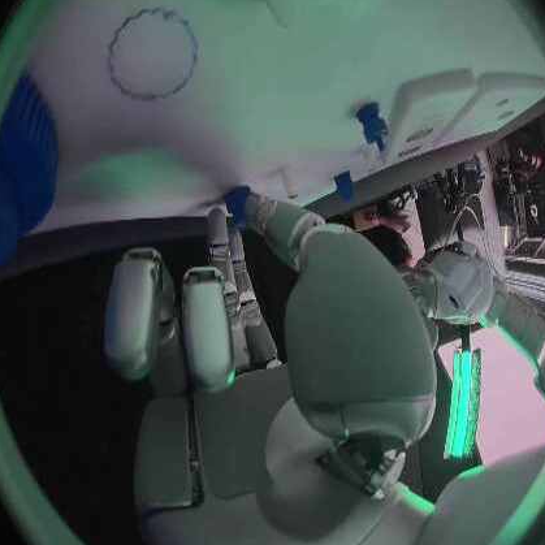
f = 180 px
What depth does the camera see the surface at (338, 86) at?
6 cm
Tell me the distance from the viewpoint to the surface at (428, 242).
106 cm
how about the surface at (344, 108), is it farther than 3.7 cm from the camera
yes
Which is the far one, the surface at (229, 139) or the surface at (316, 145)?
the surface at (316, 145)
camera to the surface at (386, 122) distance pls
9 cm
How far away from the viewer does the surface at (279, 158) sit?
11 cm
